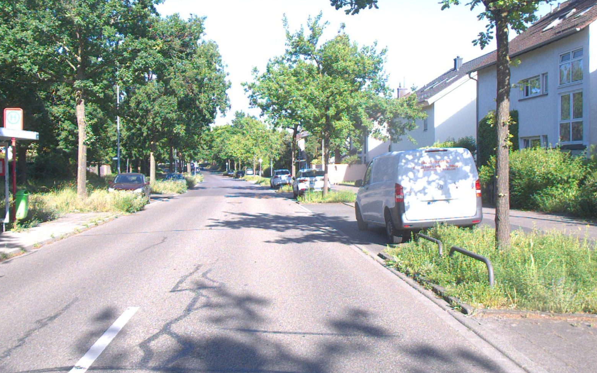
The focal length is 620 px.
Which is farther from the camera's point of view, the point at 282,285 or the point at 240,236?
the point at 240,236

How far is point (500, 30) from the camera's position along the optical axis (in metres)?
8.90

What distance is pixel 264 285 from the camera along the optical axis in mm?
8312

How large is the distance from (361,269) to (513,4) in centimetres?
437

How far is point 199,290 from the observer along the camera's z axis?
8.03m

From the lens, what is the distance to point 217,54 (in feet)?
153

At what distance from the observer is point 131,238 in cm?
1453

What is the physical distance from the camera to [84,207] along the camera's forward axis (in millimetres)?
23192

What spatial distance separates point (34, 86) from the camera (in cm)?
2702

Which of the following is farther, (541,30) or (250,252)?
(541,30)

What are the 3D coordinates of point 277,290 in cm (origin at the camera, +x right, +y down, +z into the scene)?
(-28, 128, 796)

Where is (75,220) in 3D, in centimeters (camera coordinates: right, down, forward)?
(-712, 103, 1949)

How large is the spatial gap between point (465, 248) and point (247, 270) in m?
3.24

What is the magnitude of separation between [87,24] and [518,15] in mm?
16972

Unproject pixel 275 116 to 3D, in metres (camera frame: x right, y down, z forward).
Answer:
(-1.71, -4.88, 44.71)

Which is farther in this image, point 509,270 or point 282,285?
point 282,285

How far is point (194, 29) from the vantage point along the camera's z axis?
81.8 ft

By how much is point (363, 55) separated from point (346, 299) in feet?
70.0

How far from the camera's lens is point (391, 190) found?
13048 millimetres

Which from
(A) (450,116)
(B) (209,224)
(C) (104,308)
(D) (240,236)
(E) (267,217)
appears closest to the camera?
(C) (104,308)

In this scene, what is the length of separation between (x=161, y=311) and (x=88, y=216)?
1557 cm

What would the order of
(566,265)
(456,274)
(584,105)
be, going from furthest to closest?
1. (584,105)
2. (456,274)
3. (566,265)

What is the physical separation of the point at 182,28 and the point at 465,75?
91.5 feet
